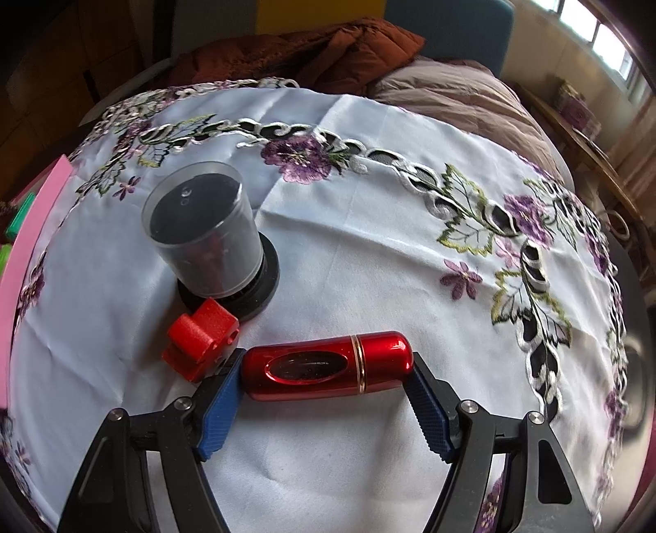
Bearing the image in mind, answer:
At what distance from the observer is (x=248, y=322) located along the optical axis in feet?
0.40

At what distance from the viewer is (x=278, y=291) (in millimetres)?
130

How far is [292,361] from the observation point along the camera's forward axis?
99 mm

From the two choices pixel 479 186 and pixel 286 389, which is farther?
pixel 479 186

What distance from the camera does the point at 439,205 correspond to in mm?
164

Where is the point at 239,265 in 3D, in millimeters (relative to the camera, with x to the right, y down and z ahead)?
(-35, -9, 98)

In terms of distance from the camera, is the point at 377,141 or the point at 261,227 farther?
the point at 377,141

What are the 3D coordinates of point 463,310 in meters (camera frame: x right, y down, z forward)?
(0.080, 0.014, 0.132)

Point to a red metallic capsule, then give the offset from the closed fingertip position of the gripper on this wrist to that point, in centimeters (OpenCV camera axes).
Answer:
(328, 365), offset (0.0, -0.5, -3.2)

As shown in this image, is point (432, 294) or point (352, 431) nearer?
point (352, 431)

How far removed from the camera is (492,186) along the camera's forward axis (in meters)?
0.18

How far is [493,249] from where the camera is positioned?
6.00 inches

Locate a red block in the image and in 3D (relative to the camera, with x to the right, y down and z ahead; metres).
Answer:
[201, 336], at (-0.046, 0.018, 0.084)

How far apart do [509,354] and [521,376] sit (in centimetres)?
1.8

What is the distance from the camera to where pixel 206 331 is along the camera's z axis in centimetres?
8.7

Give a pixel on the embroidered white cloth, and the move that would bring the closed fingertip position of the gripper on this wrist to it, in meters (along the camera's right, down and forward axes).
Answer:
(369, 230), offset (0.025, -0.071, 0.020)

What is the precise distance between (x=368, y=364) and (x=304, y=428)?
0.04 metres

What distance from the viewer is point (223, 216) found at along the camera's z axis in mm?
76

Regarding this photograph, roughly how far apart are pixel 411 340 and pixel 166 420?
116 millimetres

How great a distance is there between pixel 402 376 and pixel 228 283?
0.269 ft
